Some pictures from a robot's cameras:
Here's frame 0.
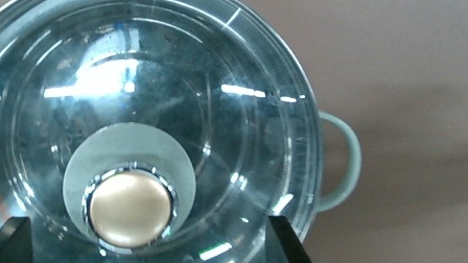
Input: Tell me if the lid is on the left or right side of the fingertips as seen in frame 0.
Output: left
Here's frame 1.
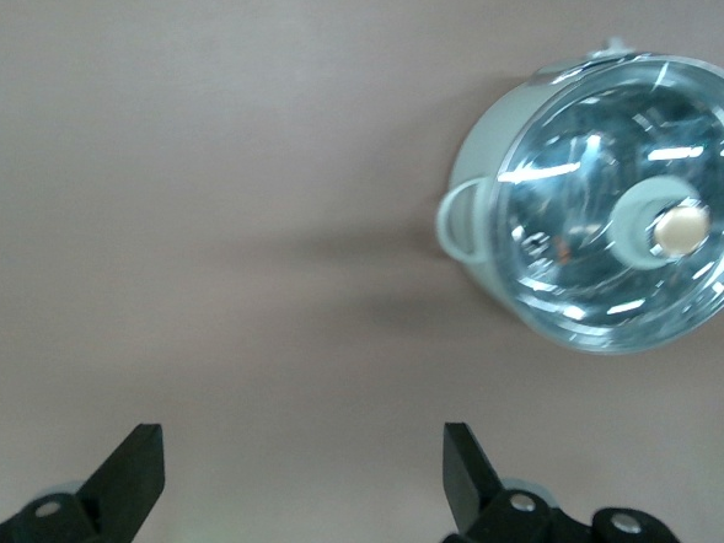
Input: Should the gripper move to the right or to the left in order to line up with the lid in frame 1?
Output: right
